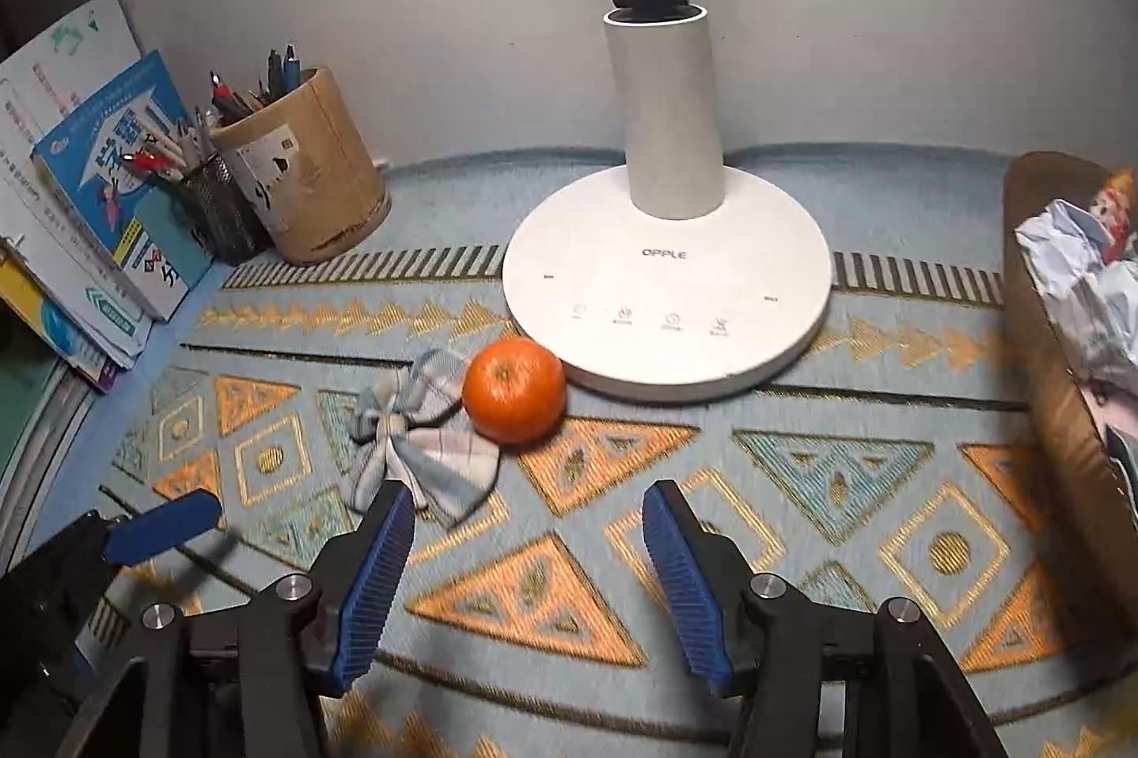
grip width for the orange (cm): 3.8
lens-to-orange distance (cm): 17.4
